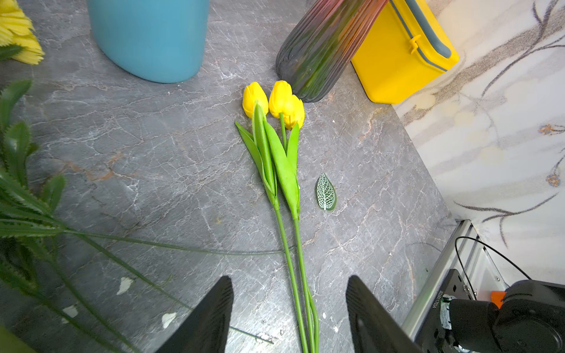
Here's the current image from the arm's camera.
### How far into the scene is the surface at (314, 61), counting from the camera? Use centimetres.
27.5cm

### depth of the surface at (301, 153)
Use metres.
0.294m

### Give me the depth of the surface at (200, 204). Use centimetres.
19.5cm

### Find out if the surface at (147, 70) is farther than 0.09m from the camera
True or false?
true

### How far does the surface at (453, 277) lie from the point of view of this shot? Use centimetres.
36.8cm

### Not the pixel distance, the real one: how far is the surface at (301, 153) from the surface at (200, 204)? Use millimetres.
157mm

